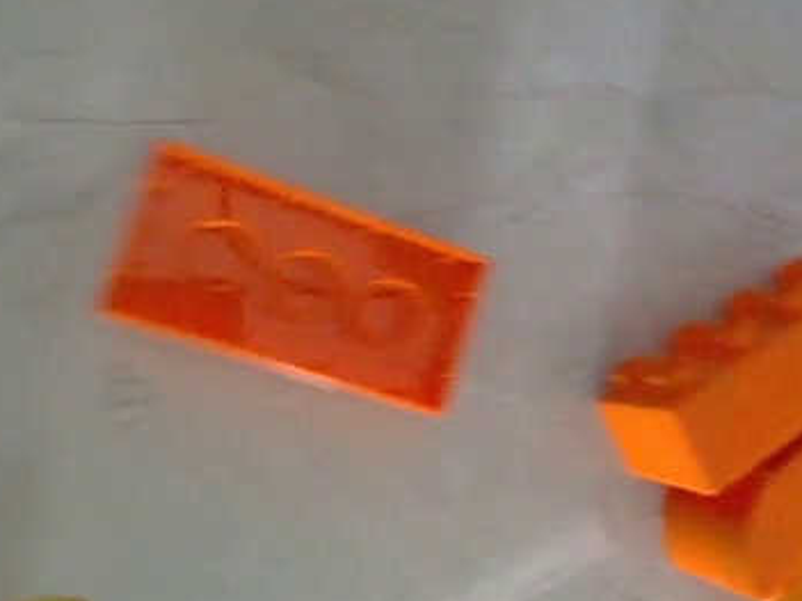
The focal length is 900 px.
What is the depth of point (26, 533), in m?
0.155
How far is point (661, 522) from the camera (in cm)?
19.9
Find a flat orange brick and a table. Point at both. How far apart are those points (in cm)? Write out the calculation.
Flat orange brick: pixel (289, 305), depth ≈ 16.1 cm
Table: pixel (743, 5), depth ≈ 21.2 cm
Difference in the image plane ≈ 11.9 cm
Depth difference = 21.2 − 16.1 = 5.1 cm
Total distance = √(difference in the image plane² + depth difference²) = √(11.9² + 5.1²) = 12.9 cm
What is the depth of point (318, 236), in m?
0.163
